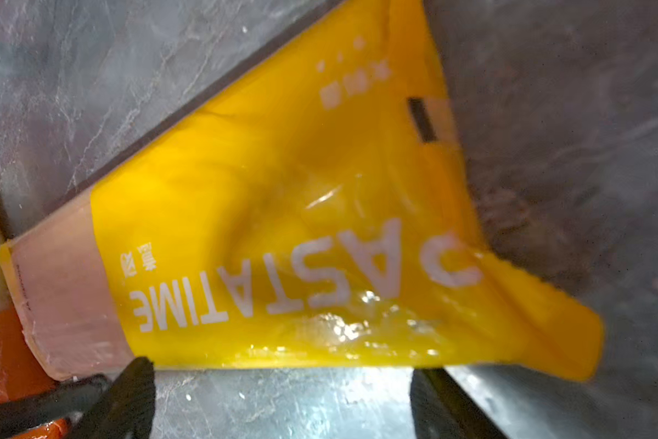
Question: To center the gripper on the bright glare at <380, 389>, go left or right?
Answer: right

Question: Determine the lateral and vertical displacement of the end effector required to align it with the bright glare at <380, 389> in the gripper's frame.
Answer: right 0.034 m, down 0.023 m

